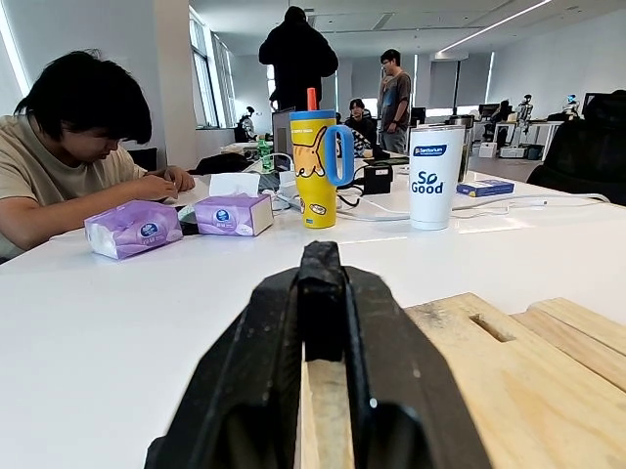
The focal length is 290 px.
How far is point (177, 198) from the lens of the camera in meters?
0.814

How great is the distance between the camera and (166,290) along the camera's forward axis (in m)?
0.346

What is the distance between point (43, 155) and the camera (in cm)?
72.9

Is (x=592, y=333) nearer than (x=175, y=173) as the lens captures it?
Yes

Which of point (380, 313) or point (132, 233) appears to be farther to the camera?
point (132, 233)

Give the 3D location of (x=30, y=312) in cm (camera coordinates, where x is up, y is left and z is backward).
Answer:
(-6.3, 31.5, -32.2)

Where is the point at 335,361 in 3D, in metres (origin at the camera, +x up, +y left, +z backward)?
(-0.029, -0.005, -0.080)

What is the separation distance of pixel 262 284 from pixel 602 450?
17.6 centimetres

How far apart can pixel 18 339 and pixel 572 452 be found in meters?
0.430

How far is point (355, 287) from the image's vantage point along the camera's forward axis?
0.077 meters

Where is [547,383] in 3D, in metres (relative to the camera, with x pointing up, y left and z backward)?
(-0.073, -0.130, -0.168)

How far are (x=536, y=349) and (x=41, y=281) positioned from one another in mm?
541

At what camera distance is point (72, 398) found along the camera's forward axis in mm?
214

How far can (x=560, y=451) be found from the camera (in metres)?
0.135

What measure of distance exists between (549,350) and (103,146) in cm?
93.6

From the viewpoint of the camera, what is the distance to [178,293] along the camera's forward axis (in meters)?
0.340

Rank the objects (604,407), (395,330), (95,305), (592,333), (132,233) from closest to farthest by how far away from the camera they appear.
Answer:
(395,330) < (604,407) < (592,333) < (95,305) < (132,233)

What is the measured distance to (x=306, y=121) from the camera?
1.525ft

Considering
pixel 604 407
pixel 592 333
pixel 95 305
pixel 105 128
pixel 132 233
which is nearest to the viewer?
pixel 604 407

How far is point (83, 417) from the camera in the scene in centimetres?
19.9

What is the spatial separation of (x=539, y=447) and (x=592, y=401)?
0.048m

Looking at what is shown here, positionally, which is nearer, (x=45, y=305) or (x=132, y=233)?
(x=45, y=305)

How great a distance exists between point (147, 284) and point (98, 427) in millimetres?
196
